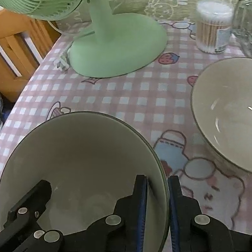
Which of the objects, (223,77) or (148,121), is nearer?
(223,77)

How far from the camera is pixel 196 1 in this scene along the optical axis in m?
0.30

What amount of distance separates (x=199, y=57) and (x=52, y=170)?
0.841 feet

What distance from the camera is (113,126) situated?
0.12 meters

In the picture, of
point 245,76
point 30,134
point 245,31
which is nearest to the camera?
point 30,134

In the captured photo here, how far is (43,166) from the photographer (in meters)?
0.14

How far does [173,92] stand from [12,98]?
0.81m

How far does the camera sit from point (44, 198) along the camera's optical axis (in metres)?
0.14

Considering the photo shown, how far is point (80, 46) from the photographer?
318 millimetres

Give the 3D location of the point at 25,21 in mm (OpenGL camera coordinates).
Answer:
(-257, 255, -391)

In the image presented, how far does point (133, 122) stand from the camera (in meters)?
0.24

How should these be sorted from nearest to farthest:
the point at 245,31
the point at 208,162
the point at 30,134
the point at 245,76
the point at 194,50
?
the point at 30,134 < the point at 245,76 < the point at 208,162 < the point at 245,31 < the point at 194,50

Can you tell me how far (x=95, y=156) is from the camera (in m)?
0.14

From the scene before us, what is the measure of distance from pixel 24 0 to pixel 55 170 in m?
0.17

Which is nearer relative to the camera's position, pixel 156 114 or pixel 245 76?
pixel 245 76

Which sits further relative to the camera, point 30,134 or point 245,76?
point 245,76

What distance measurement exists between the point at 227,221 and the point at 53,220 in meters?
0.16

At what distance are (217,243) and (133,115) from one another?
0.648 feet

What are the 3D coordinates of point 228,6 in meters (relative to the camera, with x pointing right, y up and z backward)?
(0.139, 0.174, -0.216)

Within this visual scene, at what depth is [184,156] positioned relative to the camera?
204 millimetres

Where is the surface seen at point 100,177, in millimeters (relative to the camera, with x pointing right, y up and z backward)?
(-20, -39, -146)

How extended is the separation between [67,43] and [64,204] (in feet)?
1.08

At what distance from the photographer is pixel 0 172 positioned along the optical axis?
245 mm
